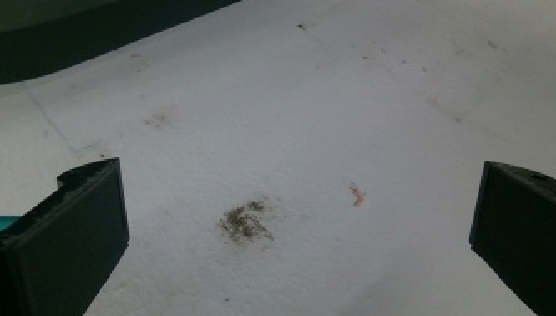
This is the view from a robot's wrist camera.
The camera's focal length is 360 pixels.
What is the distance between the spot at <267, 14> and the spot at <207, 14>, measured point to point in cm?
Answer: approximately 4.3 centimetres
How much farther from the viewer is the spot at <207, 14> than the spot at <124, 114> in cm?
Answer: approximately 6.4 centimetres
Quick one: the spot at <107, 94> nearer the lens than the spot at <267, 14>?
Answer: yes
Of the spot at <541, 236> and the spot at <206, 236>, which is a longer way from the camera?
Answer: the spot at <206, 236>
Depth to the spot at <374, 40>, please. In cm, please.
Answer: approximately 26.0 centimetres
